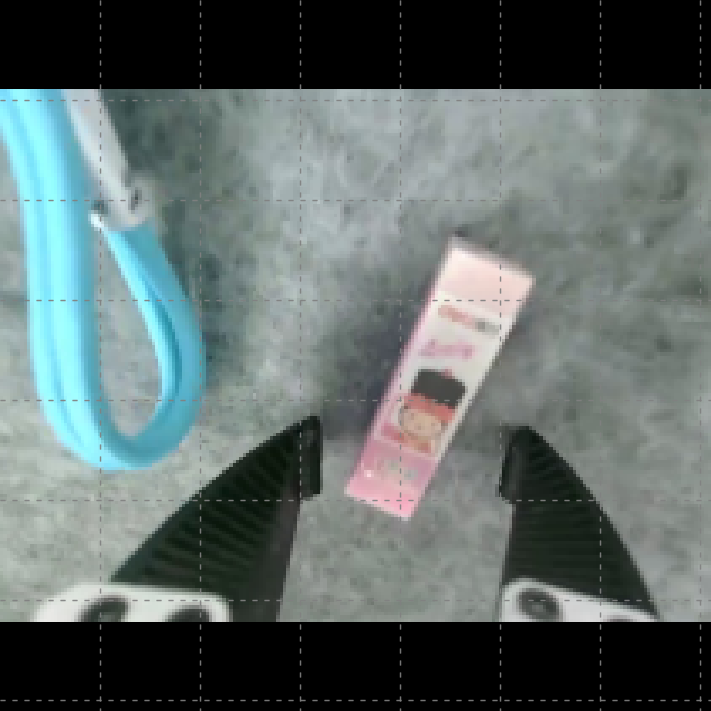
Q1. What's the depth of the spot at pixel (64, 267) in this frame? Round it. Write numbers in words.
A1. eight centimetres

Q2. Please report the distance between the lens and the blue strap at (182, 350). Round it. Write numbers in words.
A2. eleven centimetres

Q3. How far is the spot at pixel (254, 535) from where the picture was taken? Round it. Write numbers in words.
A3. nine centimetres

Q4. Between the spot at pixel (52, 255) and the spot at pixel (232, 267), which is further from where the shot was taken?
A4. the spot at pixel (232, 267)

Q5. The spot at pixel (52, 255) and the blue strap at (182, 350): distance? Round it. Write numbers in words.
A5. three centimetres

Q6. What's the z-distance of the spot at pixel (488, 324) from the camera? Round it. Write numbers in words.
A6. ten centimetres

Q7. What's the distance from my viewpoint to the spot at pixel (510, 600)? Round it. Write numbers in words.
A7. seven centimetres

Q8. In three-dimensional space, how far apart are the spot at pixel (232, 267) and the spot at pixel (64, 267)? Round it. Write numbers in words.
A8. four centimetres

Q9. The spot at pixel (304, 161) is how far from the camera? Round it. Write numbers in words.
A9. ten centimetres

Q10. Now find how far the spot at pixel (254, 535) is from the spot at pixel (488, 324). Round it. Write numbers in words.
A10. six centimetres

